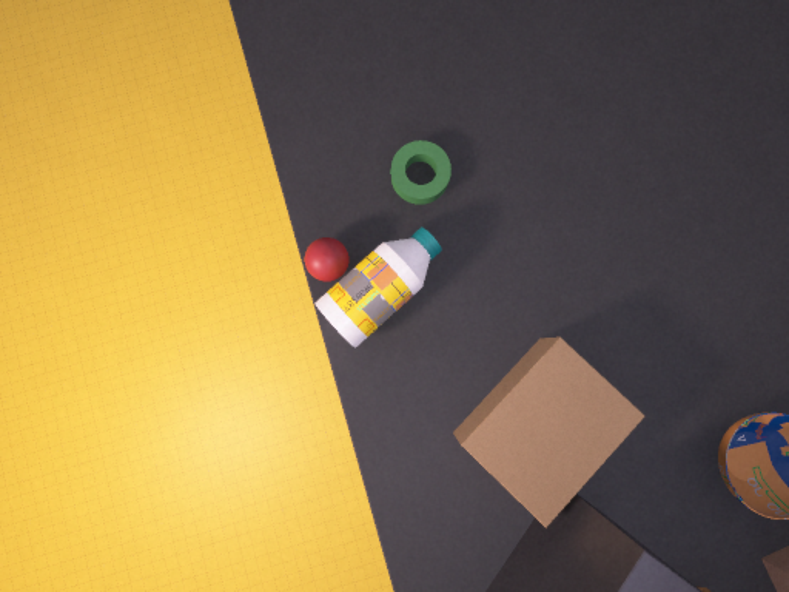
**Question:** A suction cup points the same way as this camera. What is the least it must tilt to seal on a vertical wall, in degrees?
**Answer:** ~84°.

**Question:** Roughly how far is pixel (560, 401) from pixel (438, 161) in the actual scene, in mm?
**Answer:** ~256 millimeters.

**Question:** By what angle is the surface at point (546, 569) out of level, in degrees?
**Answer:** ~90°.

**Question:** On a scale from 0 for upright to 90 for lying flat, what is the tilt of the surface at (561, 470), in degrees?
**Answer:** ~90°.

